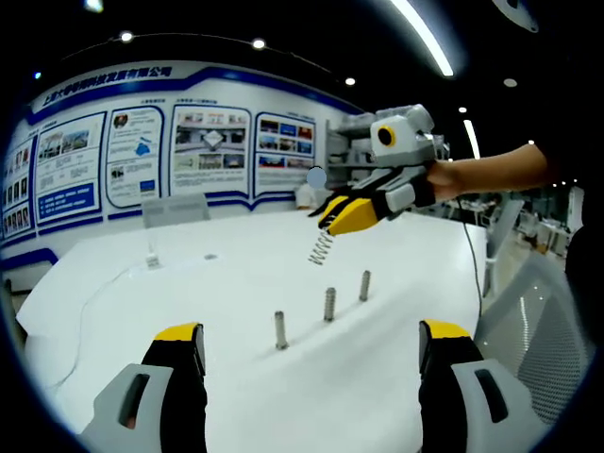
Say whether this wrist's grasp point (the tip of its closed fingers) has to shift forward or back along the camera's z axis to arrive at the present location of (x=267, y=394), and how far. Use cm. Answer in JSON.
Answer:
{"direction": "forward", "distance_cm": 4.1}

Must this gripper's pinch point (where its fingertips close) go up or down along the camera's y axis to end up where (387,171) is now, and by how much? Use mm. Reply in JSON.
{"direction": "up", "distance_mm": 137}

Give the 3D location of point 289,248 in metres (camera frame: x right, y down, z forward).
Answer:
(-0.060, 0.055, 0.625)

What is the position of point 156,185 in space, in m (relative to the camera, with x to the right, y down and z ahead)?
(-1.583, -0.476, 1.600)

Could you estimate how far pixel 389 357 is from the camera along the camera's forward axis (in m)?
0.21

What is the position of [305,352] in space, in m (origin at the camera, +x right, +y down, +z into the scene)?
(-0.004, 0.158, 0.226)

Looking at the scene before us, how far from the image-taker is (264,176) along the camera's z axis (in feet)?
7.91

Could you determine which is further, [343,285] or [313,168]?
[313,168]

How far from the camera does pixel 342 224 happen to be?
0.616 feet

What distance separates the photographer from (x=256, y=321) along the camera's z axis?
0.28 metres

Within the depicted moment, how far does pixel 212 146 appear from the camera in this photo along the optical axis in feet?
6.24

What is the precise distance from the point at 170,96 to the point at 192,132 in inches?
21.56

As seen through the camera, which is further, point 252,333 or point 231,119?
point 231,119

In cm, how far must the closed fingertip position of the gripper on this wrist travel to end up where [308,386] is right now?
12.6

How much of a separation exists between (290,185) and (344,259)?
2272 mm

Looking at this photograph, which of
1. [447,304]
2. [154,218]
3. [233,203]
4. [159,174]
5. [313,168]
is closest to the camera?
[447,304]

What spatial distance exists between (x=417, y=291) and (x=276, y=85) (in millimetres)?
2844

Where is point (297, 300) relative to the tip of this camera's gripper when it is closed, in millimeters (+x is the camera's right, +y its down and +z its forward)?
(-23, 68, 234)

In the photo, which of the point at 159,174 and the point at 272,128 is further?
the point at 272,128

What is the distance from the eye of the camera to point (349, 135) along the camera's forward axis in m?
2.94

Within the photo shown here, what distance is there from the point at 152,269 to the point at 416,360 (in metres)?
0.58

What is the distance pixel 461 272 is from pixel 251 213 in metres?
2.31

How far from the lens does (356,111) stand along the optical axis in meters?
3.20

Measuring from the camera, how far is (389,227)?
0.97 meters

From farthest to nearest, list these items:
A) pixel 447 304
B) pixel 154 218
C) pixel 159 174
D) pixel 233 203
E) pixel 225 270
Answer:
1. pixel 233 203
2. pixel 159 174
3. pixel 154 218
4. pixel 225 270
5. pixel 447 304

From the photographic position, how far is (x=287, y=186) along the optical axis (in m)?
2.65

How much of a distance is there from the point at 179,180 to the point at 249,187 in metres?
0.86
